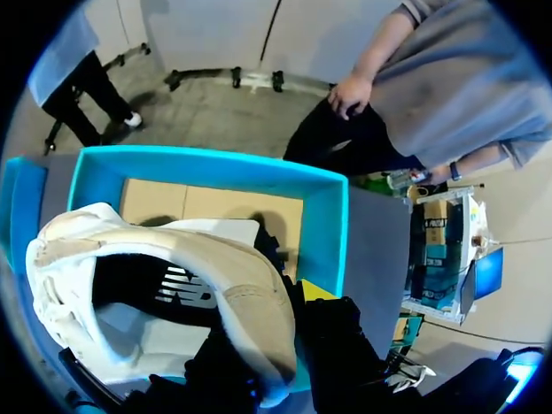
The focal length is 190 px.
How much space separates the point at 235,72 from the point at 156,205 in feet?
4.26

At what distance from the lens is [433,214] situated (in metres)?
0.88

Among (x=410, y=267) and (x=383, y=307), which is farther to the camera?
(x=410, y=267)

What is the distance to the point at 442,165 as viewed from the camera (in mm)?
397

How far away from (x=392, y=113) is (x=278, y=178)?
0.35 metres

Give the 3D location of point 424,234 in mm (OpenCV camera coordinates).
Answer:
(984, 180, 939)

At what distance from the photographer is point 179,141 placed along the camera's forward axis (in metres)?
1.06

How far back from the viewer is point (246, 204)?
12.54 inches

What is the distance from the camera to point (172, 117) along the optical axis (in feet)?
3.51

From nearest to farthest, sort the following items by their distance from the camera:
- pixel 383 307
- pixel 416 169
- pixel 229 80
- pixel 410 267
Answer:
pixel 383 307 < pixel 416 169 < pixel 410 267 < pixel 229 80

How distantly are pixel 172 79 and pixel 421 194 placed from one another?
7.064 feet

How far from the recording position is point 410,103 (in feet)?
0.92

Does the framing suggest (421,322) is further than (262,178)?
Yes

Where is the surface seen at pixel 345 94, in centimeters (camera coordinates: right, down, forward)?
(16.8, -28.2, 37.7)

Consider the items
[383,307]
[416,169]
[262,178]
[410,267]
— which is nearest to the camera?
[262,178]

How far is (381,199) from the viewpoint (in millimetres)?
391

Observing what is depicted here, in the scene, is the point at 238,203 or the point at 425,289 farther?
the point at 425,289

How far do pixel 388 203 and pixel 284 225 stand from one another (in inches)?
10.61

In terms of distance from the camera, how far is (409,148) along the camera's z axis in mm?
354

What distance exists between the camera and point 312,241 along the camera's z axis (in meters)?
0.28

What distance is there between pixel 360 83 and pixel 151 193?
503 mm

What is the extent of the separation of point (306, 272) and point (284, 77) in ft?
5.01

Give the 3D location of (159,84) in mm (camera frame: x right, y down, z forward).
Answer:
(-982, -1021, 1075)
